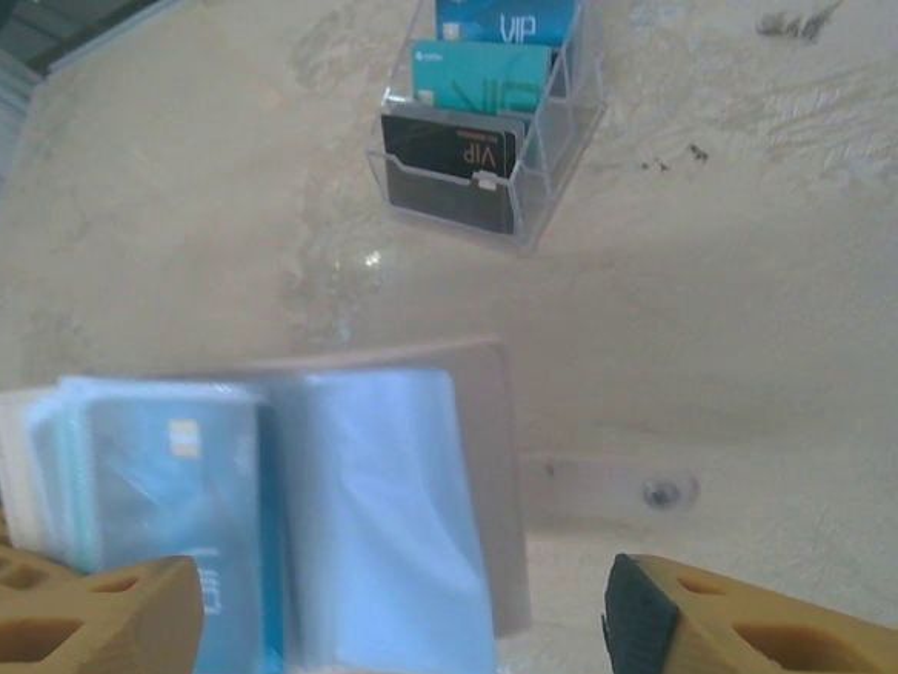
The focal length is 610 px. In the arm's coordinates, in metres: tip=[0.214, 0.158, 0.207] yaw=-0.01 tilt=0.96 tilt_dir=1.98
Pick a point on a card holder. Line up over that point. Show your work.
Card holder: at (375, 523)
Where the gripper would land: (645, 598)
Offset right in the picture ≈ -0.044 m
Offset up in the picture ≈ 0.018 m
Picture right, in the arm's axes = (cos(yaw), sin(yaw)) = (cos(-0.01), sin(-0.01)) = (1.000, -0.010)
Picture up, in the arm's axes = (-sin(yaw), cos(yaw)) = (0.010, 1.000)
Move = offset right × picture right + offset up × picture up = -0.044 × (1.000, -0.010) + 0.018 × (0.010, 1.000) = (-0.044, 0.018) m
Target = tip + move = (0.214, 0.158) + (-0.044, 0.018) = (0.170, 0.176) m
Length of the move = √((-0.044)² + 0.018²) = 0.048 m
Lined up before the move (within 0.02 m)? 0.048 ≥ 0.02, so no
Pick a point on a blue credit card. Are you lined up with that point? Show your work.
Blue credit card: at (176, 523)
Where the gripper would land: (645, 598)
Offset right in the picture ≈ -0.096 m
Offset up in the picture ≈ 0.018 m
Picture right, in the arm's axes = (cos(yaw), sin(yaw)) = (cos(-0.01), sin(-0.01)) = (1.000, -0.010)
Picture up, in the arm's axes = (-sin(yaw), cos(yaw)) = (0.010, 1.000)
Move = offset right × picture right + offset up × picture up = -0.096 × (1.000, -0.010) + 0.018 × (0.010, 1.000) = (-0.096, 0.019) m
Target = tip + move = (0.214, 0.158) + (-0.096, 0.019) = (0.118, 0.177) m
Length of the move = √((-0.096)² + 0.019²) = 0.098 m
Lined up (within 0.02 m)? 0.098 ≥ 0.02, so no
